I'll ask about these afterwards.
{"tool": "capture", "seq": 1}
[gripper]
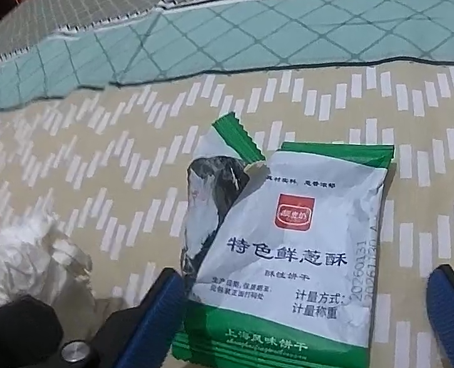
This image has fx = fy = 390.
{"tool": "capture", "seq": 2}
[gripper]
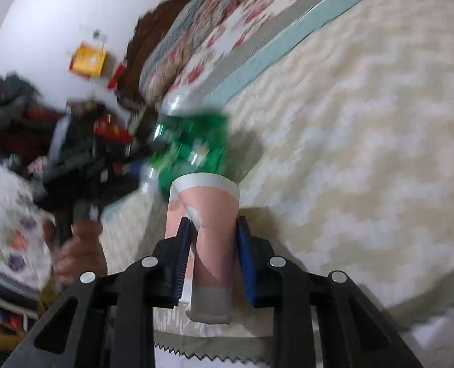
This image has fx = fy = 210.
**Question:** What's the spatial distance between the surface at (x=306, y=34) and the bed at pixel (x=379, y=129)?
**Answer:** About 185 mm.

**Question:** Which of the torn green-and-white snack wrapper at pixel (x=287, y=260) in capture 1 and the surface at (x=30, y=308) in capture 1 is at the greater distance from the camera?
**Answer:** The torn green-and-white snack wrapper at pixel (x=287, y=260) in capture 1.

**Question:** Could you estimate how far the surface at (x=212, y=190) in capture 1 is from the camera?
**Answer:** About 134 mm.

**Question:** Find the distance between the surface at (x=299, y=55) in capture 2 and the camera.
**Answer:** About 187 mm.

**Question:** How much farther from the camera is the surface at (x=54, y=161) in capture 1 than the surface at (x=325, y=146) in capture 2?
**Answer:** 91 mm.

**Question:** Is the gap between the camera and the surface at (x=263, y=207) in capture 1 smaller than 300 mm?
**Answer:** Yes.

